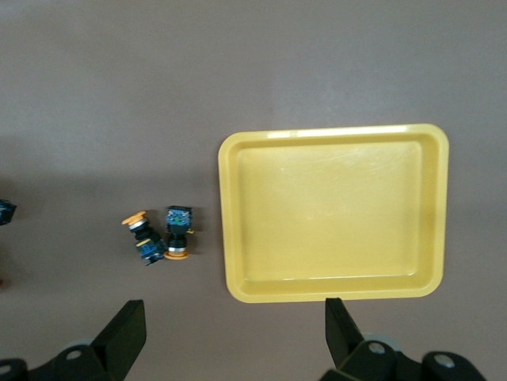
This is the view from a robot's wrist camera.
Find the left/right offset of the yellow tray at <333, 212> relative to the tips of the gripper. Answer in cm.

right by 13.7 centimeters

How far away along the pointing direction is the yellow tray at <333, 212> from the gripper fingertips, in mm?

318 millimeters

